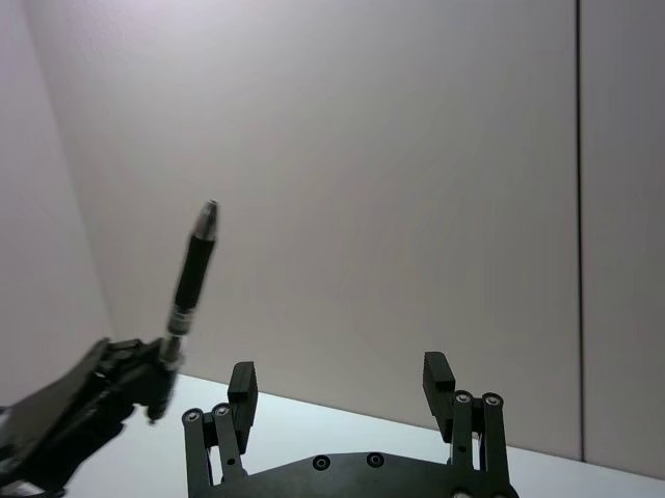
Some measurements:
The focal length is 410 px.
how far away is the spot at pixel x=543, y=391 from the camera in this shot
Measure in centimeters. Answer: About 51.1 centimeters.
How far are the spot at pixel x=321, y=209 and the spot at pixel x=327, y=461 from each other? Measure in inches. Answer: It's about 20.2 inches.
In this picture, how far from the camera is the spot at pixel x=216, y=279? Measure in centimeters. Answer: Estimated at 76.6 centimeters.
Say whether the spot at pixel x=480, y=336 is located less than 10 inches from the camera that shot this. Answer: no
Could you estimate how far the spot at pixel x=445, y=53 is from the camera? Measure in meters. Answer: 0.462 meters, roughly.
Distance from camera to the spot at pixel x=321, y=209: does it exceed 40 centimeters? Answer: yes
